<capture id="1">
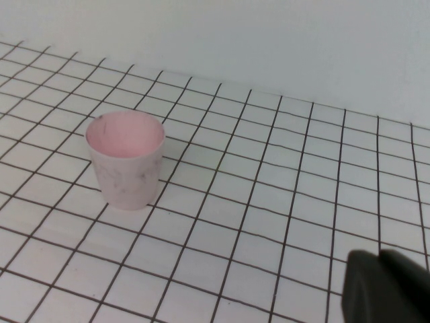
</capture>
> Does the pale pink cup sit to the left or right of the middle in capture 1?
Left.
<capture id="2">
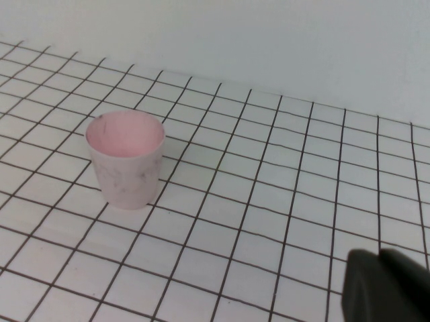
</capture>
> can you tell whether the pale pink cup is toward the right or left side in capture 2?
Left.
